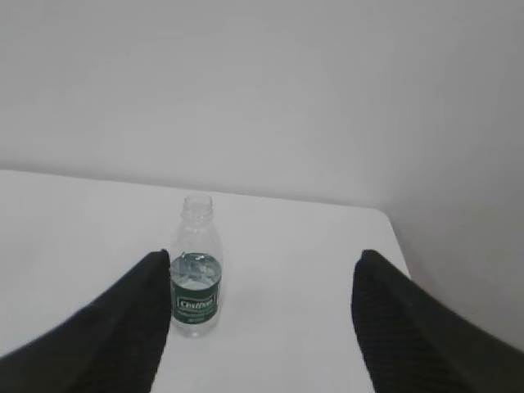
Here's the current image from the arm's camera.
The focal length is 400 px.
- which way to nudge the arm for the green label, left or right
(A) left
(B) right
- A
- Quick one: fingertip distance to the bottle?
(A) 30.7 cm
(B) 143.1 cm
(C) 66.3 cm
(D) 308.6 cm
- A
- How much higher or lower than the tool line is the green label, as seen by the wrist camera?
(A) 23.1 cm down
(B) 23.1 cm up
- A
- Where along the depth axis is the green label, counting from the camera?
(A) 28.4 cm
(B) 18.6 cm
(C) 43.6 cm
- C
